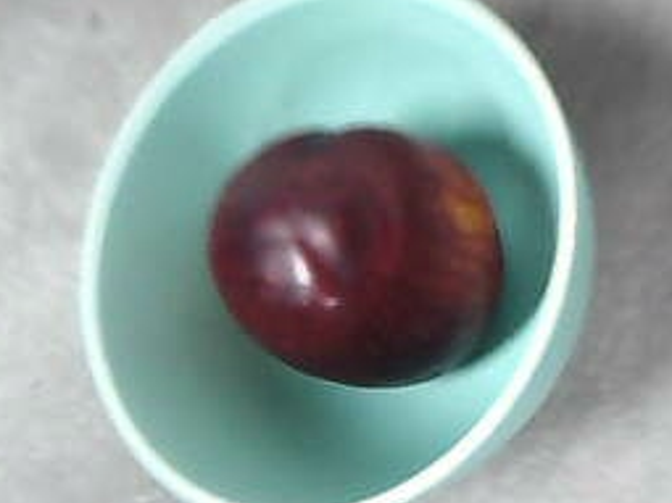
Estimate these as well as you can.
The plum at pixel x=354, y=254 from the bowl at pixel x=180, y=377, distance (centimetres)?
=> 6.2 cm
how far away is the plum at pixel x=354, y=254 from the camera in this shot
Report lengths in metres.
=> 0.242 m
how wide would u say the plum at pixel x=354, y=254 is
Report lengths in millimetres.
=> 64 mm
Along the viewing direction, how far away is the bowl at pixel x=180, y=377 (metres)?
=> 0.276 m
